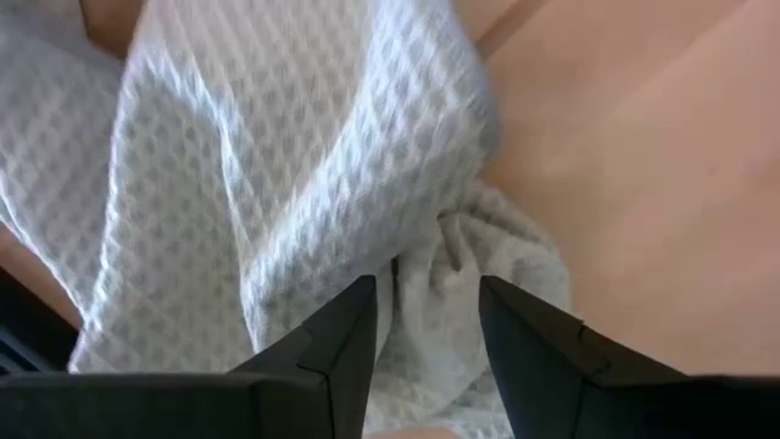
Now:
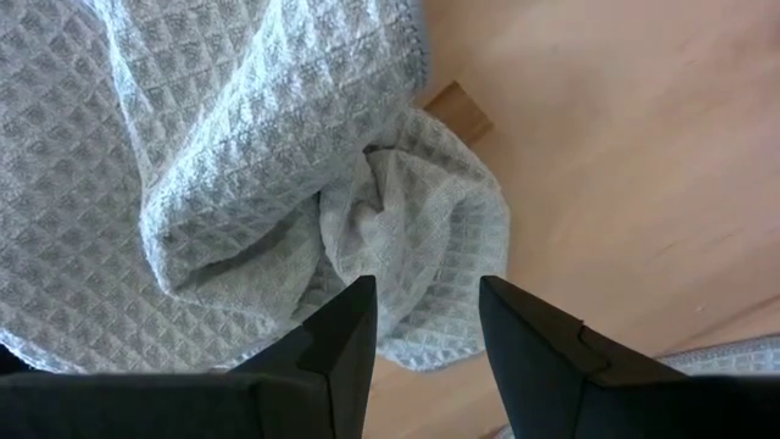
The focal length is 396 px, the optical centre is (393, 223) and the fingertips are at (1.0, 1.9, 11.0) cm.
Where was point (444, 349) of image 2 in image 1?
out of view
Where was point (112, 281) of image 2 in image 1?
[203, 349]
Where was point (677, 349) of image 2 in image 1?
out of view
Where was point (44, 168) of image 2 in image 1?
[158, 249]
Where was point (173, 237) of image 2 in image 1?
[274, 304]
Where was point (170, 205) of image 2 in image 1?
[274, 273]
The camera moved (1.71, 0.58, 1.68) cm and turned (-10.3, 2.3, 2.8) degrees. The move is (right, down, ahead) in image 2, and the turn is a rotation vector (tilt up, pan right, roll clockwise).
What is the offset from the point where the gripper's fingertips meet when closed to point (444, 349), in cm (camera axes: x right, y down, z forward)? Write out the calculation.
Same point in image 1: out of view, so can't triangulate
Depth by eye ≈ 17.2 cm
Right of the camera = (x - centre x) · depth / focal length = (444 - 393) · 17.2 / 396 = 2.2 cm
Down from the camera = (y - centre y) · depth / focal length = (349 - 223) · 17.2 / 396 = 5.5 cm
From the fingertips = (right, down, depth) - fingertips = (2.2, 5.5, 17.2) - (1.0, 1.9, 11.0) = (1.2, 3.6, 6.2) cm
Between the fingers? no
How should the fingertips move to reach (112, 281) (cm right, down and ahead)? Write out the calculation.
Same point in image 1: (203, 349)
Lens distortion: small
With the camera's turn undone = (203, 349) rotated by (10.3, -2.3, -2.8) degrees = (196, 285)
Parallax in x = 196 - 112 = 84 px
Pixels from centre = 196 - 393 = -197 px
Depth = (focal length · move right - pixels from centre · move ahead) / parallax = (396 · 1.71 - (-197) · 1.68) / 84 = (677.16 - (-330.96)) / 84 = 1008.12 / 84 = 12.0 cm
Right of the camera = (x - centre x) · depth / focal length = (112 - 393) · 12.0 / 396 = -8.5 cm
Down from the camera = (y - centre y) · depth / focal length = (281 - 223) · 12.0 / 396 = 1.8 cm
From the fingertips = (right, down, depth) - fingertips = (-8.5, 1.8, 12.0) - (1.0, 1.9, 11.0) = (-9.5, -0.1, 1.0) cm
Between the fingers? no
